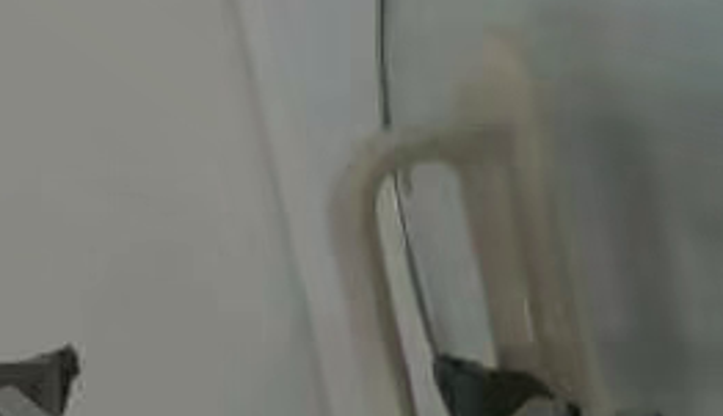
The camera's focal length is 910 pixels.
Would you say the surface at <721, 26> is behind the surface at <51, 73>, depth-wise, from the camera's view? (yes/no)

no

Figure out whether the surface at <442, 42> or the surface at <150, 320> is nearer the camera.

the surface at <442, 42>

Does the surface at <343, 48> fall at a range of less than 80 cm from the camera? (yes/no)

yes

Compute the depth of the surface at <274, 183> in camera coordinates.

57.9 cm

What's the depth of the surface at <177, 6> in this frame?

56.9 cm

